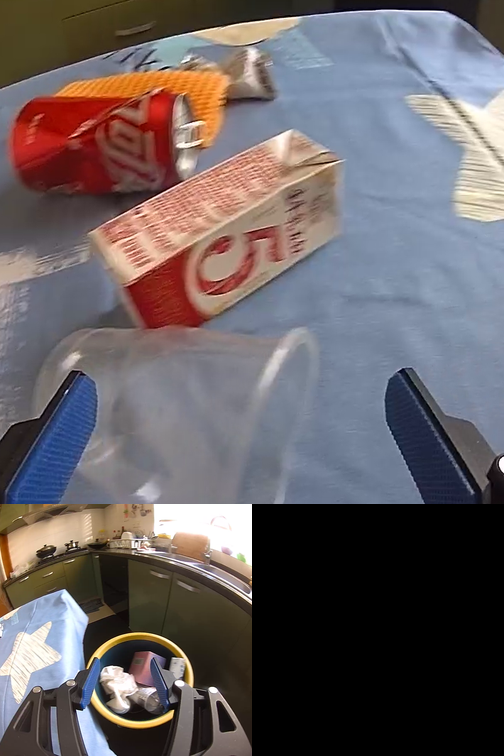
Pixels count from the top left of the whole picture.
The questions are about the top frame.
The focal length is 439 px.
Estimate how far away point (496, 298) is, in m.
0.20
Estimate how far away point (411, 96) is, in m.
0.33
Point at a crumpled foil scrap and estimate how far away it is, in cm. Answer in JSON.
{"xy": [251, 72], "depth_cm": 32.7}
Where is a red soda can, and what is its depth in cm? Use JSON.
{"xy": [105, 147], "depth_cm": 22.8}
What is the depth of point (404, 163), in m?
0.27
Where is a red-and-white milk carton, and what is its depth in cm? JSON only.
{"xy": [226, 246], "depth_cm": 18.0}
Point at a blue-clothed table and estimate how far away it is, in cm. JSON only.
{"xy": [488, 367], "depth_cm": 17.4}
